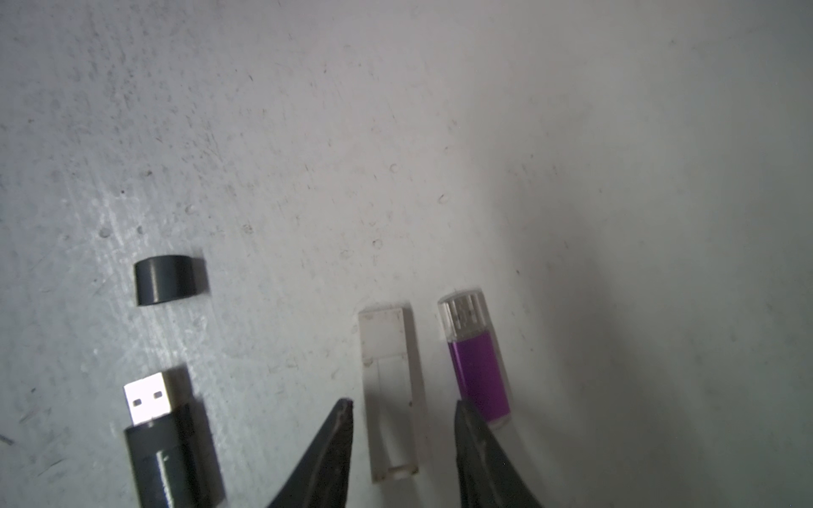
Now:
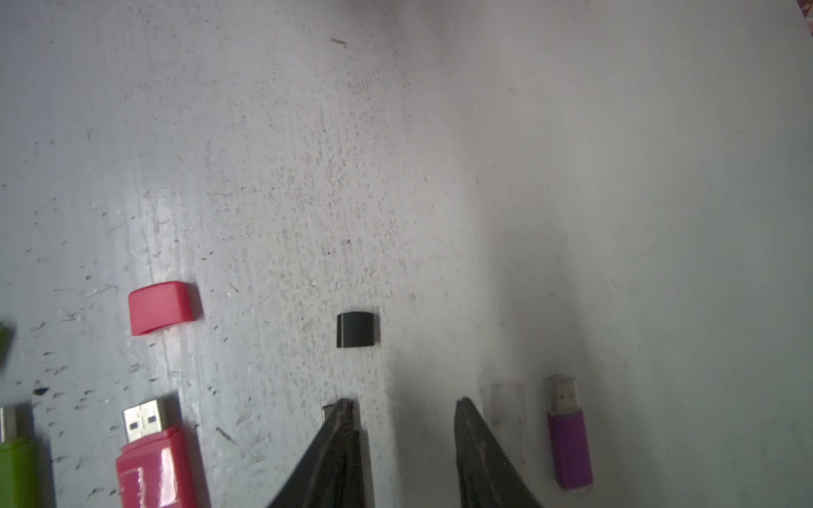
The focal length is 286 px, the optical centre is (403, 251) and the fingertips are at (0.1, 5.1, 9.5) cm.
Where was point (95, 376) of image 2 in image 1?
out of view
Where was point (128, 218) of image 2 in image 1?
out of view
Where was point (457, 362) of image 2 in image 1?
[319, 299]
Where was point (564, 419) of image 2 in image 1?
[469, 343]
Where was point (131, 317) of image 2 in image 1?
out of view
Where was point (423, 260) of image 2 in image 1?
[258, 180]
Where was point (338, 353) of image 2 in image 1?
[153, 312]
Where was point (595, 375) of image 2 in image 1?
[508, 284]
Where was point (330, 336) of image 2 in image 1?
[138, 295]
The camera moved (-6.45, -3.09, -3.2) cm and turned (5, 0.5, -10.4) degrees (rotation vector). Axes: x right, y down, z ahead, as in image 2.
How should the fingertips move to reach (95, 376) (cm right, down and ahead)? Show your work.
In image 1: out of view, so can't triangulate
Estimated depth ≈ 11.3 cm
Right of the camera ≈ -12.2 cm
Down from the camera ≈ 4.6 cm
Offset = (right, down, depth) - fingertips = (-12.2, 4.6, 11.3) - (0.1, 5.1, 9.5) = (-12.3, -0.5, 1.8) cm
If I closed now, would that point be between the fingertips? no
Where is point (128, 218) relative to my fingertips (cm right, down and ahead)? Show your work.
In image 1: out of view, so can't triangulate
Estimated depth ≈ 12.5 cm
Right of the camera ≈ -12.1 cm
Down from the camera ≈ -1.3 cm
Offset = (right, down, depth) - fingertips = (-12.1, -1.3, 12.5) - (0.1, 5.1, 9.5) = (-12.2, -6.4, 3.0) cm
If I closed now, would that point be between the fingertips? no
